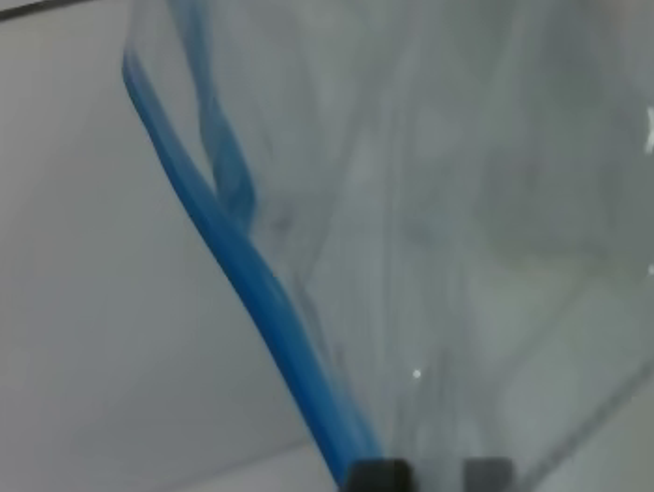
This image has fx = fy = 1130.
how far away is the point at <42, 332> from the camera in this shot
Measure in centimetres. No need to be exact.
I'd estimate 73 centimetres.
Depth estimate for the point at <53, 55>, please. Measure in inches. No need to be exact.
I'd say 25 inches.
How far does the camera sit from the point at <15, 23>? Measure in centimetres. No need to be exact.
About 61 centimetres.
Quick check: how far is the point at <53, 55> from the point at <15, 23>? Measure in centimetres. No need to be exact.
3 centimetres
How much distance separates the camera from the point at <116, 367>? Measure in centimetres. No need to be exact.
Close to 75 centimetres.
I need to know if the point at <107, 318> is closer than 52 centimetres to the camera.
No
